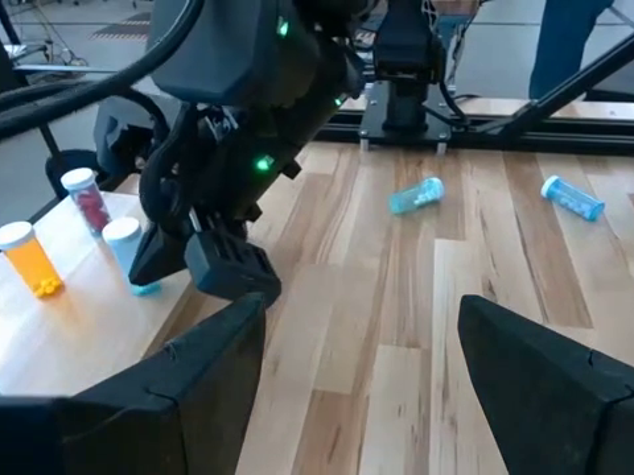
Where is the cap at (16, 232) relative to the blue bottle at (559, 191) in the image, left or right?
left
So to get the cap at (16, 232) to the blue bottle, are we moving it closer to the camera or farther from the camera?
farther
